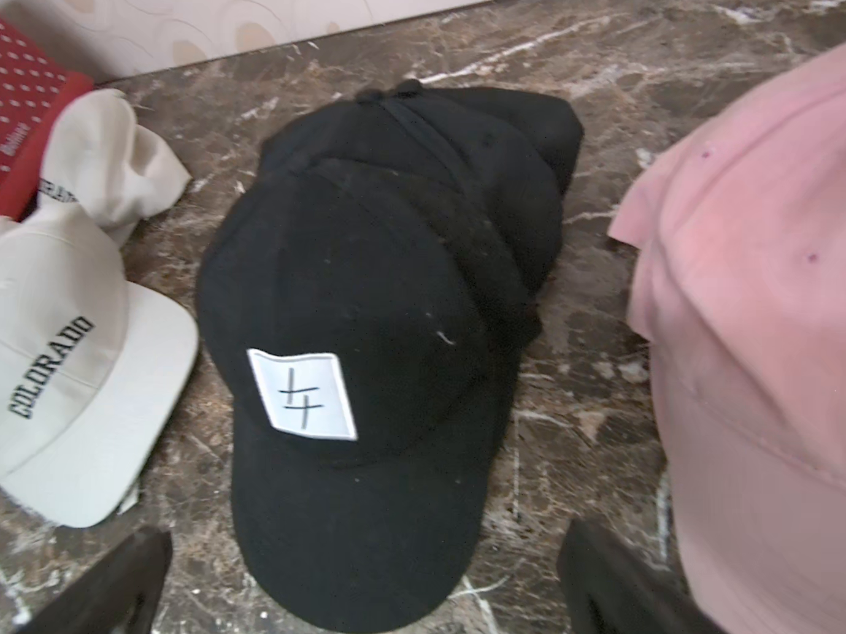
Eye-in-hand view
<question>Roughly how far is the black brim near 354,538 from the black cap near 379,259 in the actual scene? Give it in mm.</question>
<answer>137</answer>
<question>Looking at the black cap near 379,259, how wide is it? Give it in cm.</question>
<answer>17.8</answer>
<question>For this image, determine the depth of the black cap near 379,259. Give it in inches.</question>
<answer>6.9</answer>
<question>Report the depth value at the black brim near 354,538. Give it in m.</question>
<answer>0.215</answer>
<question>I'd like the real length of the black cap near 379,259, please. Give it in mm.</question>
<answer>271</answer>
